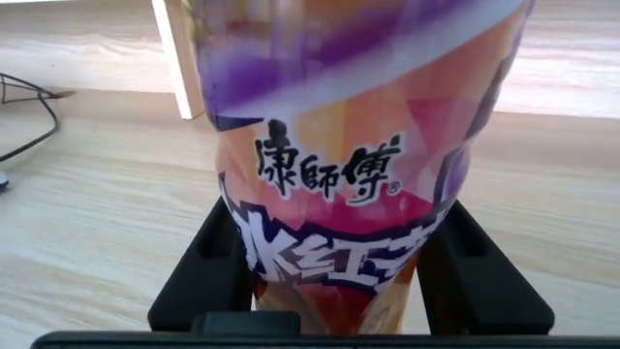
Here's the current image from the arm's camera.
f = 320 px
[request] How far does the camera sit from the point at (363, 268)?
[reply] About 7.7 cm
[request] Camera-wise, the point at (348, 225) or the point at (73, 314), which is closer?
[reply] The point at (348, 225)
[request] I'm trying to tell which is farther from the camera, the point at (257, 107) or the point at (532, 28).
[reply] The point at (532, 28)
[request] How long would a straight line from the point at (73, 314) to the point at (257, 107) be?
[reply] About 21.1 cm
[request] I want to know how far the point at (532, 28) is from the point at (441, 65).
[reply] About 37.8 cm
